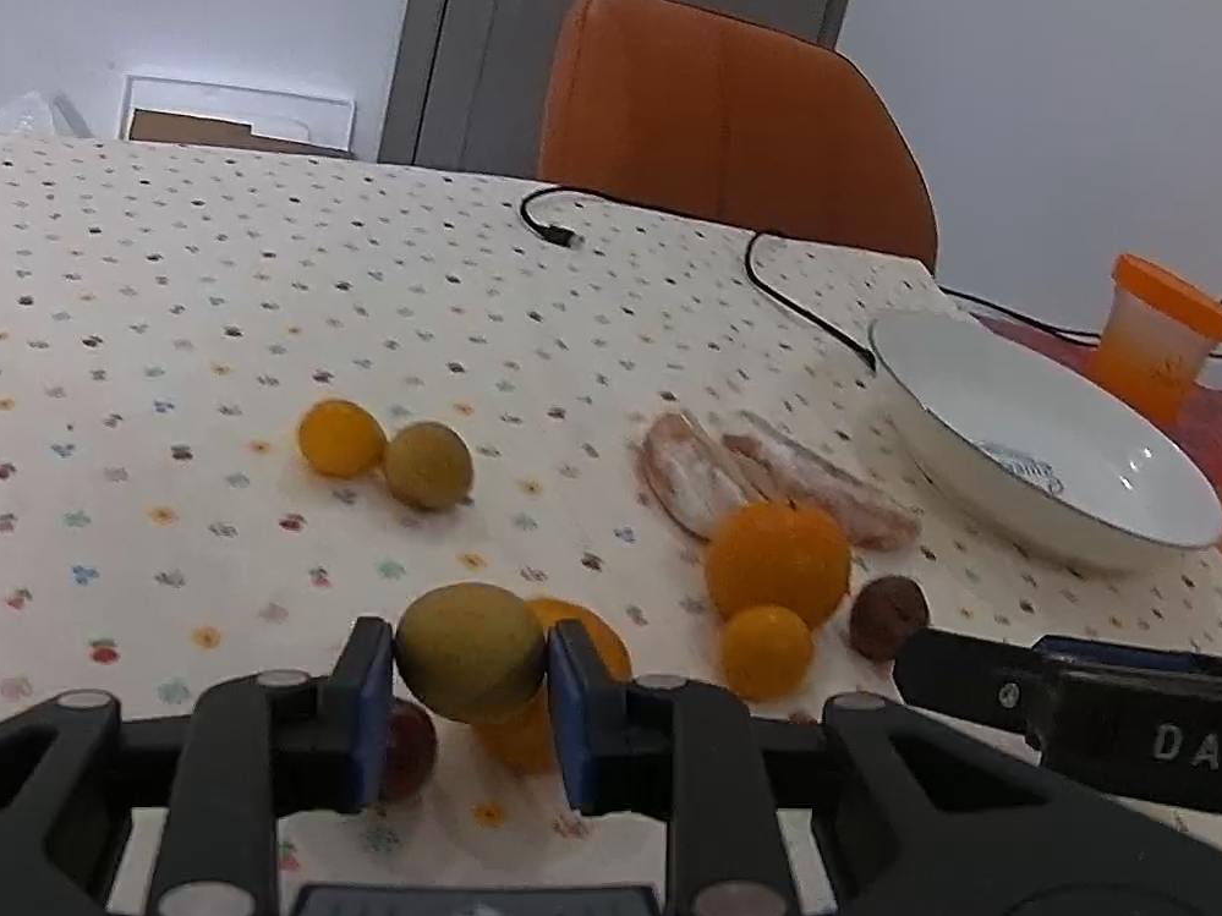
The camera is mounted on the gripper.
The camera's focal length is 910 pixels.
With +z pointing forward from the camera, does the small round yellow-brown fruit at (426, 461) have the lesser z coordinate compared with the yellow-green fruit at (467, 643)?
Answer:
No.
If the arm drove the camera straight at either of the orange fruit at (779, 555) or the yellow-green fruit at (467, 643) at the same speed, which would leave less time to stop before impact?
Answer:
The yellow-green fruit.
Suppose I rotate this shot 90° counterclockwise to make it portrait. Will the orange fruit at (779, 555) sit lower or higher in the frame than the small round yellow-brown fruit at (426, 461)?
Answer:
Higher.
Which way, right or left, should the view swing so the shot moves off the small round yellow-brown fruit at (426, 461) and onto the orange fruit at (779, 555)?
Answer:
Right.
